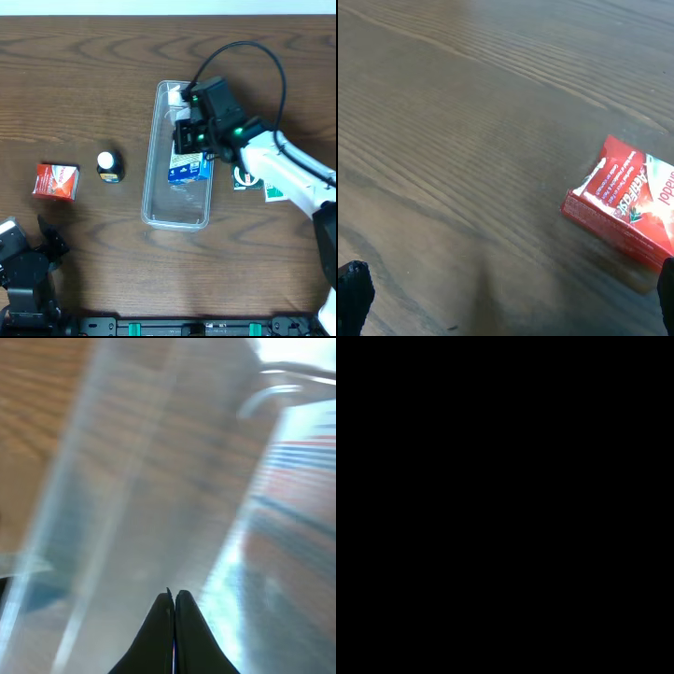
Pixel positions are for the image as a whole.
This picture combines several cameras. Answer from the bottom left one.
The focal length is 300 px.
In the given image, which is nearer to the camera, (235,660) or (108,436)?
(235,660)

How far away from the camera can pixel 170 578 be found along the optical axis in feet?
0.61

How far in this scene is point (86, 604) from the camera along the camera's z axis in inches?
8.56

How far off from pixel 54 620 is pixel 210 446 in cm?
17.4

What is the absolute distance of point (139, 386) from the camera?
0.20 metres

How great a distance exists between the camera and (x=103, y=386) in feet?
0.72

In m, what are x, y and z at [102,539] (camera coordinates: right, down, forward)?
(-0.046, 0.023, 0.213)

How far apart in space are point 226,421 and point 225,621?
11.3 cm

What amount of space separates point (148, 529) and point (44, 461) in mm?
114

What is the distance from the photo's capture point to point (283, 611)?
0.506 ft

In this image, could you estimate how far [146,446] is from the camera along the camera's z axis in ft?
0.66

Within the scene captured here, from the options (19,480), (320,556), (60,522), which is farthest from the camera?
(19,480)

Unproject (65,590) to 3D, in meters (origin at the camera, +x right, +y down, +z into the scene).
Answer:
(-0.076, 0.063, 0.228)

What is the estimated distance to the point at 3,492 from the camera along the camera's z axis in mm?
271

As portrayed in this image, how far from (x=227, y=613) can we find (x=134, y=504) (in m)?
0.09

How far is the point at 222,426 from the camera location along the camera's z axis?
0.575 ft

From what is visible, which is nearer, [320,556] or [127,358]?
[320,556]
